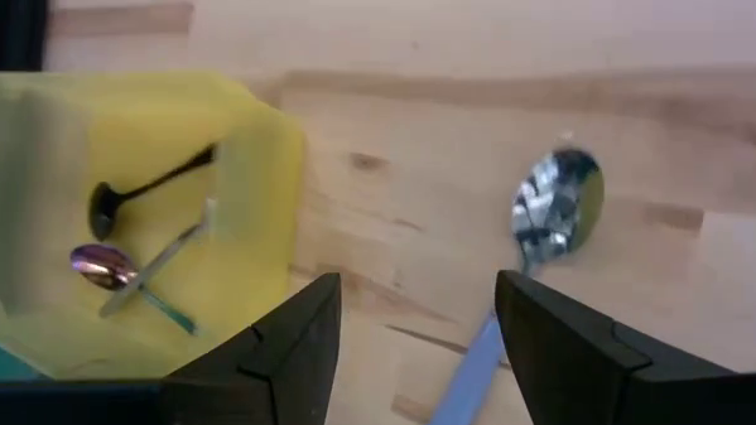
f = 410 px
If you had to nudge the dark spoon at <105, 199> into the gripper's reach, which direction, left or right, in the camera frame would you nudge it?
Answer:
right
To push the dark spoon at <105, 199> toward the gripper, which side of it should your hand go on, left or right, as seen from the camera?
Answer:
left
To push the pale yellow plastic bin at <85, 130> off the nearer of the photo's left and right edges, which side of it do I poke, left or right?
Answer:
right
